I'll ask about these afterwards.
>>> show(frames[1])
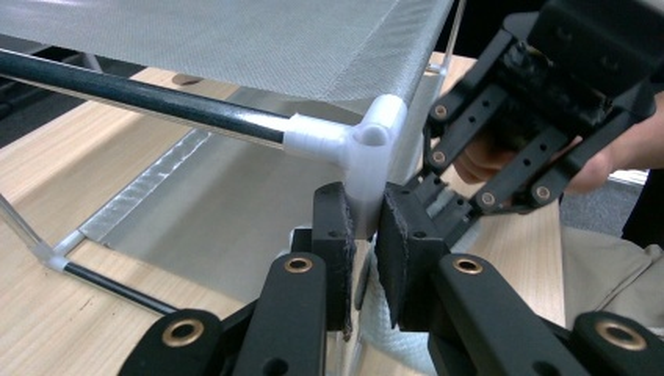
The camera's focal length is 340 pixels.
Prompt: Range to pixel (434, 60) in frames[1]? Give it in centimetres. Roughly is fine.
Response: Its depth is about 56 cm.

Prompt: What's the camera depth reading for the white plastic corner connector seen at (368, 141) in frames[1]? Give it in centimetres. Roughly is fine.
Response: It's about 8 cm away.

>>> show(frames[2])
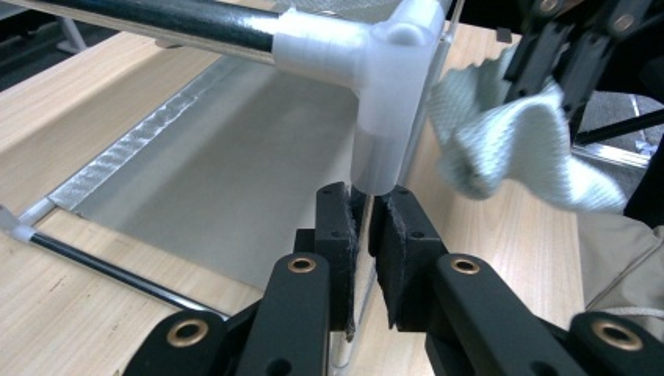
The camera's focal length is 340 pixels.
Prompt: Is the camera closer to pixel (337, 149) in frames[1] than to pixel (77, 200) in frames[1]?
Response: Yes.

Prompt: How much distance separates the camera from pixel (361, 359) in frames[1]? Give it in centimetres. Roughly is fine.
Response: 24 cm or so.

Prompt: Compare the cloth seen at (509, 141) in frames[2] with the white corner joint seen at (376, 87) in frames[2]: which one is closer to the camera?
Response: The white corner joint is nearer.

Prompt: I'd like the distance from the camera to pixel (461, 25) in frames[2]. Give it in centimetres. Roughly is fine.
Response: Close to 53 cm.

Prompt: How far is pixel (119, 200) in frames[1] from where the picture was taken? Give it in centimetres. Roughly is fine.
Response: Close to 34 cm.

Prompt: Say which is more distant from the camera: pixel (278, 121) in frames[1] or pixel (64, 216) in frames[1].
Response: pixel (64, 216) in frames[1]

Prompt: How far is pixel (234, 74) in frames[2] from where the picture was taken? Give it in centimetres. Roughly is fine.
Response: Looks like 42 cm.

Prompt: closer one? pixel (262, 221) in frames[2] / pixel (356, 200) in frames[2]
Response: The nearer one is pixel (356, 200) in frames[2].

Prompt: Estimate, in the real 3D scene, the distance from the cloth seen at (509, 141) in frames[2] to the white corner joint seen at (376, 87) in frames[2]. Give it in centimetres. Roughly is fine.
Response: Estimated: 8 cm.

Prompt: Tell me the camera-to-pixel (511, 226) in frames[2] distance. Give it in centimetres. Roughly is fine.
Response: Roughly 28 cm.

